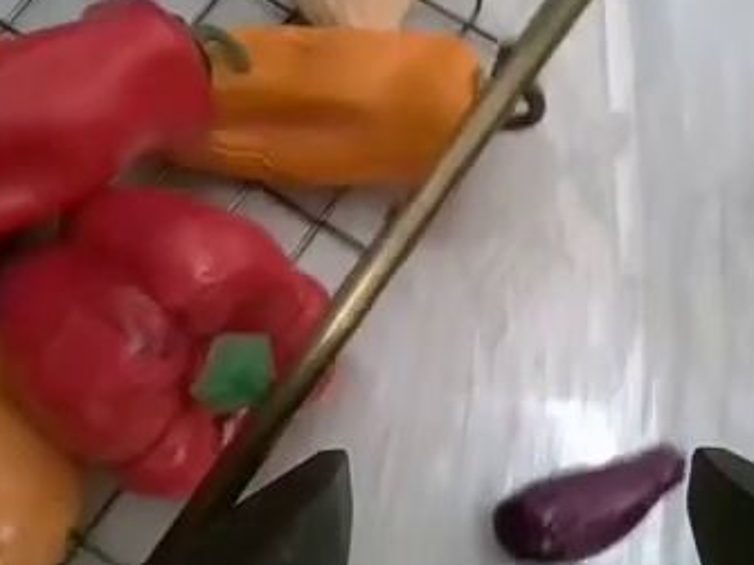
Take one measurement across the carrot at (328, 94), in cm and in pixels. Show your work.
Physical size: about 4.5 cm
Endpoints: (328, 25), (328, 185)
Apparent size = 185 - 25 = 160 px
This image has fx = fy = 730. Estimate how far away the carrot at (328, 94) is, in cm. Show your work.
Depth = focal length * physical size / apparent size = 730 * 4.5 / 160 = 20.5 cm
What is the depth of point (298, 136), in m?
0.21
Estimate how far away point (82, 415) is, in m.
0.16
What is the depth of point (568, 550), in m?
0.20
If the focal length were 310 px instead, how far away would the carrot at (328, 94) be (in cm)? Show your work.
Depth = focal length * physical size / apparent size = 310 * 4.5 / 160 = 8.7 cm
